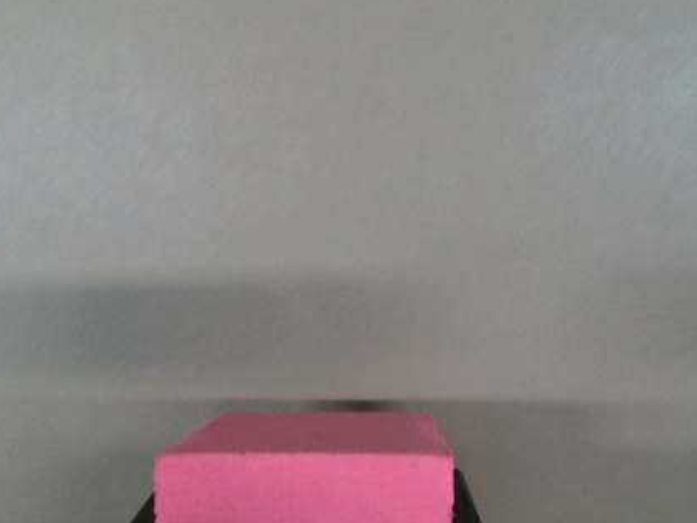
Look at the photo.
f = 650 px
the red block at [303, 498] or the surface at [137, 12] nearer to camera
red block at [303, 498]
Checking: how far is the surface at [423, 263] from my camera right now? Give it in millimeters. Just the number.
211
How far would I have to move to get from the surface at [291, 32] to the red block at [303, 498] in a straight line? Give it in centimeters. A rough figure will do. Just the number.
15
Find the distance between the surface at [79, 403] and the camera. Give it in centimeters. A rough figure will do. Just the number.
23
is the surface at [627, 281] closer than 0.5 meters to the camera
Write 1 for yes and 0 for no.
1
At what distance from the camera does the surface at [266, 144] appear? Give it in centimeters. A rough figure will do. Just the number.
22
